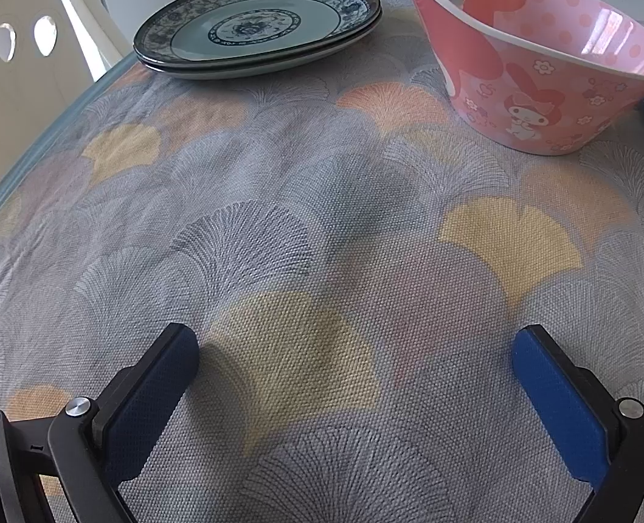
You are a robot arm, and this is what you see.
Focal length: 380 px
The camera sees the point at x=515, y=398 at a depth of 3.9in.
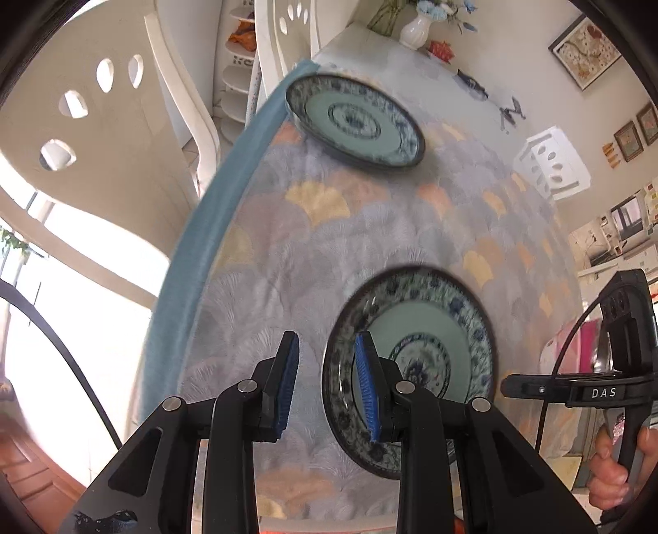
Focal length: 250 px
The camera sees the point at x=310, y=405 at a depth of 6.1in.
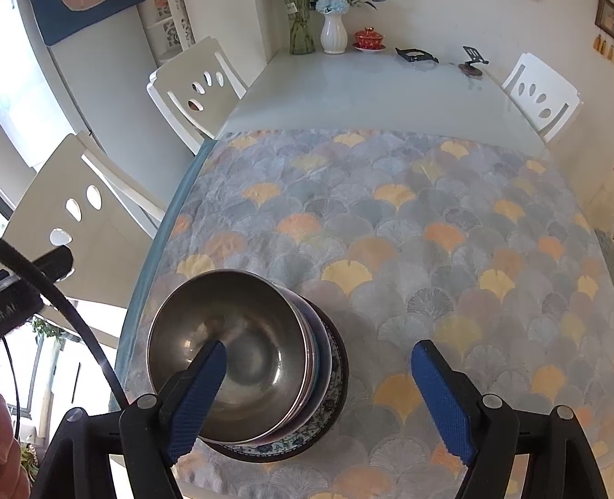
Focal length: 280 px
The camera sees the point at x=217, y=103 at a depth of 27.3in.
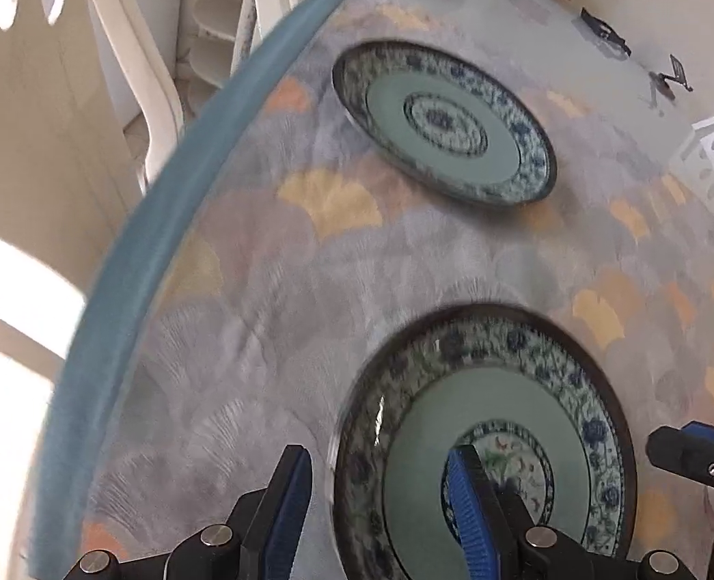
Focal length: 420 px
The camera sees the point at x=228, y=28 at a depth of 35.4in.
